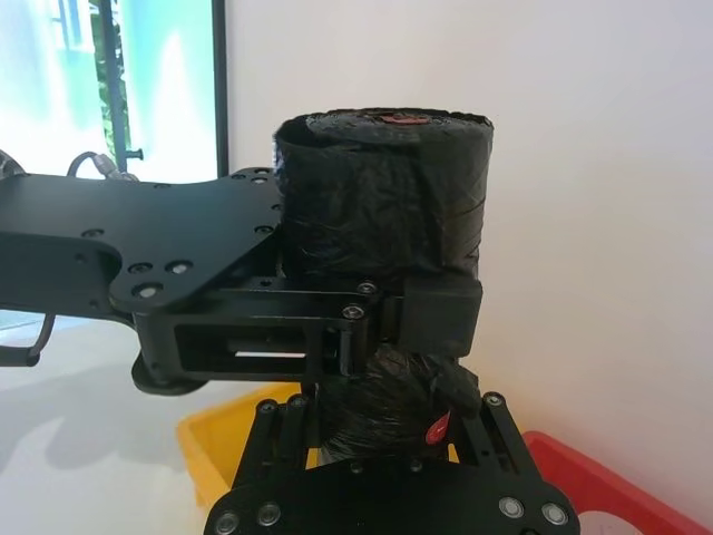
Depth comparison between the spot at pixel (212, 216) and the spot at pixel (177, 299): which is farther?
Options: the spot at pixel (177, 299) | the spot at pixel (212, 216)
the spot at pixel (212, 216)
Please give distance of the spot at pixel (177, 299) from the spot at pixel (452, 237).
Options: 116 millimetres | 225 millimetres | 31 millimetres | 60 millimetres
60 millimetres
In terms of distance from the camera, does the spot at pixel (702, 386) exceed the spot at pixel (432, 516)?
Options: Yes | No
Yes
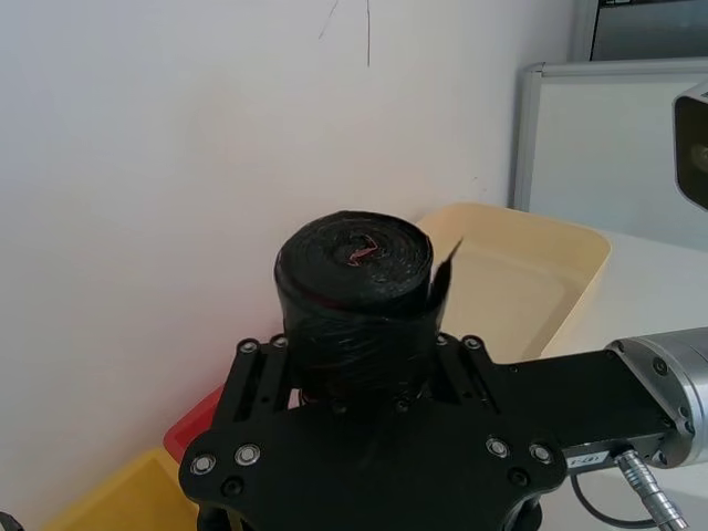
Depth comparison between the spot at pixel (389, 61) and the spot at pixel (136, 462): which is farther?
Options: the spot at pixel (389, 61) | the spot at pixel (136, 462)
the spot at pixel (389, 61)
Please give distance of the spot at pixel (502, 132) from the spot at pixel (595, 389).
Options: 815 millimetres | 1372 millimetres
815 millimetres
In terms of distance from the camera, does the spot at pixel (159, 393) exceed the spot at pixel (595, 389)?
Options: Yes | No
Yes
